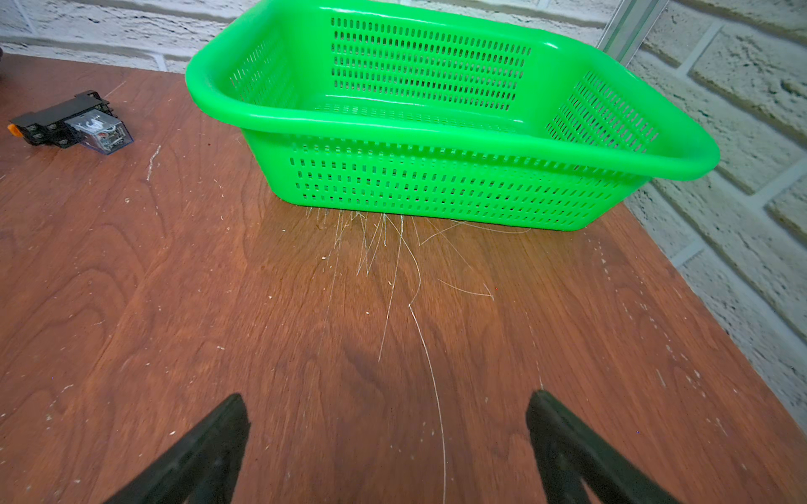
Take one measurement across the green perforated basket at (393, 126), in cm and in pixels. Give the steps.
True size ≈ 35.3 cm
Opposite edges: (187, 88), (713, 140)
Size in the image = √((713 − 187)² + (140 − 88)²) = 529 px
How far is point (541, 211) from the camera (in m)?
0.24
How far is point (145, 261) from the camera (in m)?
0.20
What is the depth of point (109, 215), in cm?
22.5
